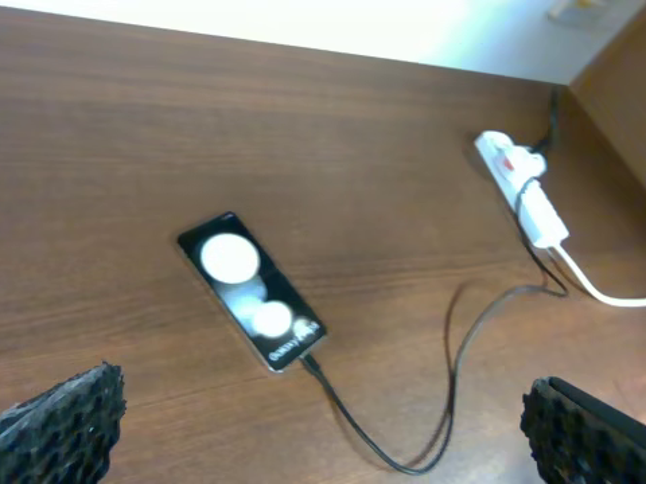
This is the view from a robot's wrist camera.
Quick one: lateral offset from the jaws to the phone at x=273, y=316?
5.6 centimetres to the left
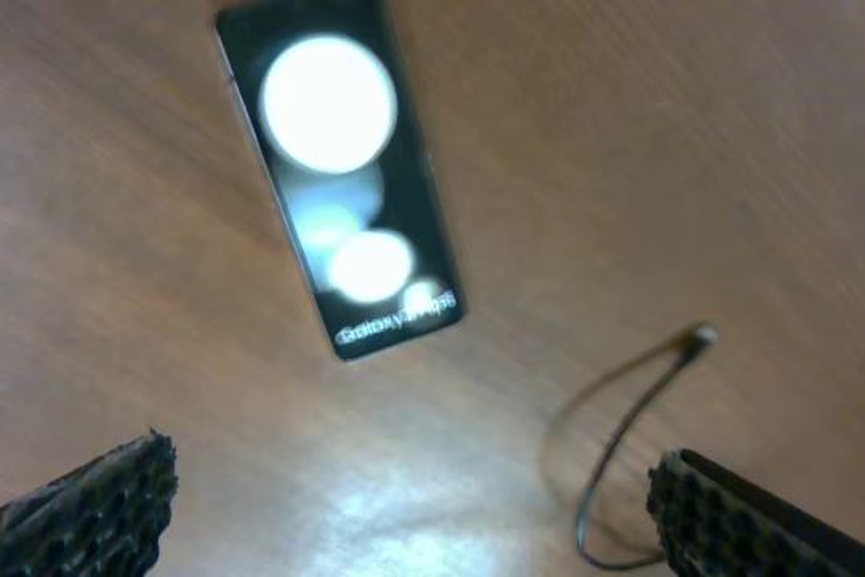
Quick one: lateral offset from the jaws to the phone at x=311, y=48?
4.6 centimetres to the left
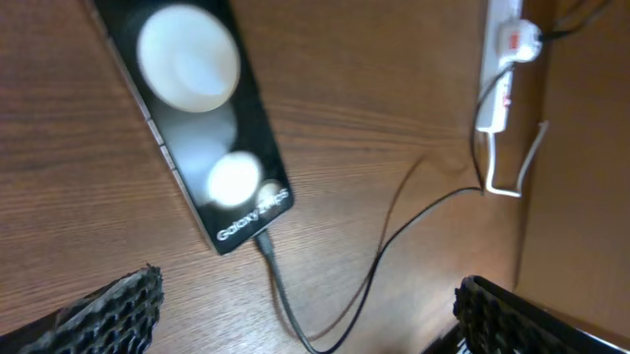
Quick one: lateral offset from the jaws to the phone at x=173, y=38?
7.4 centimetres to the left
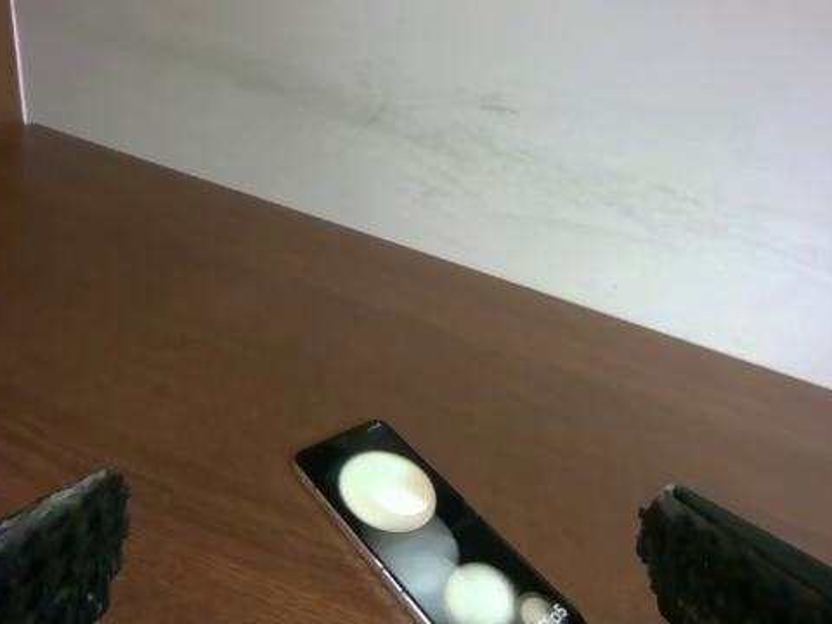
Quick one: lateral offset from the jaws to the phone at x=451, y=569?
2.8 centimetres to the right
